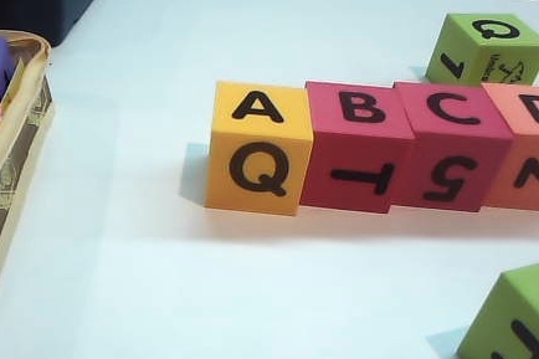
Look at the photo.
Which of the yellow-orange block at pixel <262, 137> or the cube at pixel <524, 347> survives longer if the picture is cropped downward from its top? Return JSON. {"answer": "the cube"}
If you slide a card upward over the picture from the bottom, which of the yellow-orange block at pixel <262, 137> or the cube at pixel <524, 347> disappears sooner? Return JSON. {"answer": "the cube"}
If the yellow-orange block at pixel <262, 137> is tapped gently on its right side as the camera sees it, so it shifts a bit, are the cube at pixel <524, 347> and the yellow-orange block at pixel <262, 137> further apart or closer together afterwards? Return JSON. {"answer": "further apart"}
